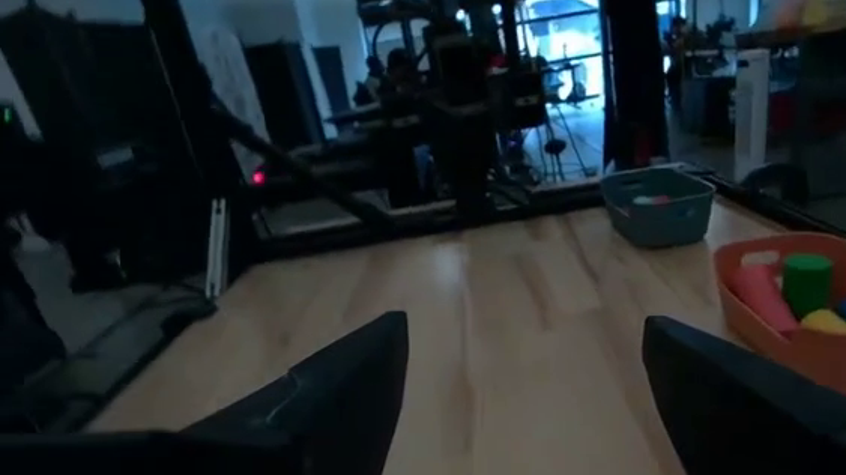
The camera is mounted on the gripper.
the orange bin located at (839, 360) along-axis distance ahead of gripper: 0.15 meters
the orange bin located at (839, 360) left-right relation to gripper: Right
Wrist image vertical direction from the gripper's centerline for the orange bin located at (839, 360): Down
